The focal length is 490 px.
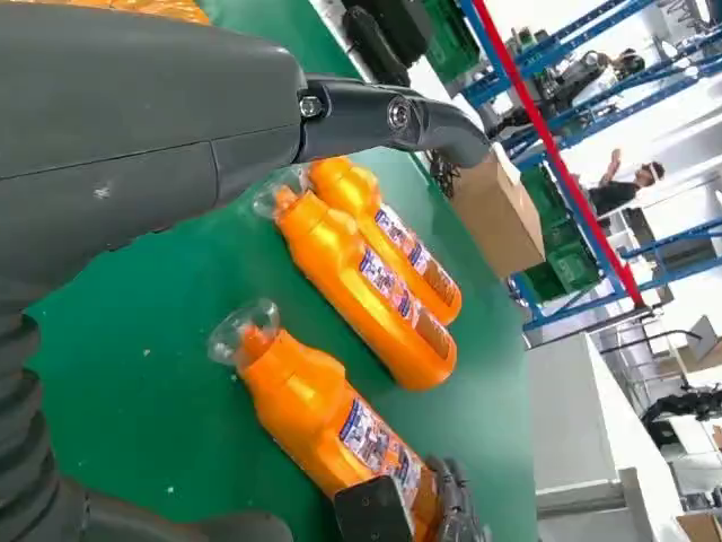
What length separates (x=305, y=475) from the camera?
0.396m

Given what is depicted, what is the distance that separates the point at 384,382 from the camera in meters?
0.534

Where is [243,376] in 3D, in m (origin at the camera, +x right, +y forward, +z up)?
(-0.086, 0.357, -0.077)

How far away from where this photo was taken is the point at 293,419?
0.350 metres

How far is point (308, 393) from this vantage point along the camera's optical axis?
352 millimetres

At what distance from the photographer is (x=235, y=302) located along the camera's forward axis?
0.407 metres

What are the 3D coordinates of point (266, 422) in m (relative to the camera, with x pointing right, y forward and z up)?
(-0.070, 0.360, -0.113)

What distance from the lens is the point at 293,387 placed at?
0.351 meters

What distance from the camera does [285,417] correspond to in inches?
13.78

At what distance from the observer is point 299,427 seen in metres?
0.350

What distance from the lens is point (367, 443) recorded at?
380mm

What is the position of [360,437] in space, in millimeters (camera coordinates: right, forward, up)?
(0, 376, -130)

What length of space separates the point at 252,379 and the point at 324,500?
13.2 centimetres
